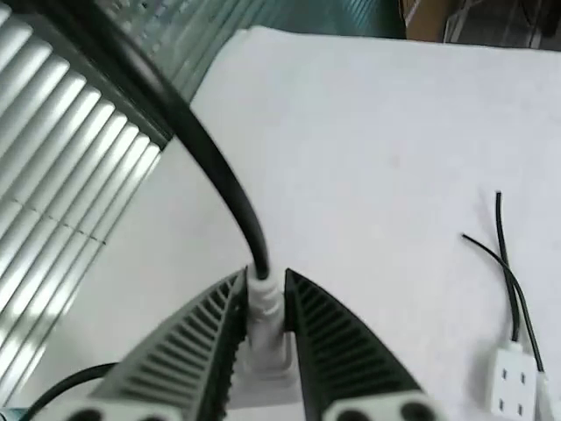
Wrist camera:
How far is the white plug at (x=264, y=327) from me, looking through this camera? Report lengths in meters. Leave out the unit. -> 0.118
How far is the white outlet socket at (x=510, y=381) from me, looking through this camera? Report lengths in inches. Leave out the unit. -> 11.4
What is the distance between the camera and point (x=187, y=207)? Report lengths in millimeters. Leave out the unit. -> 481
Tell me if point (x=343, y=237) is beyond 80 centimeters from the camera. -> no
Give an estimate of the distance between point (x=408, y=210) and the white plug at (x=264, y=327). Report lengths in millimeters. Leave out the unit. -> 295
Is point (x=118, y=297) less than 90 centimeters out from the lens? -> yes
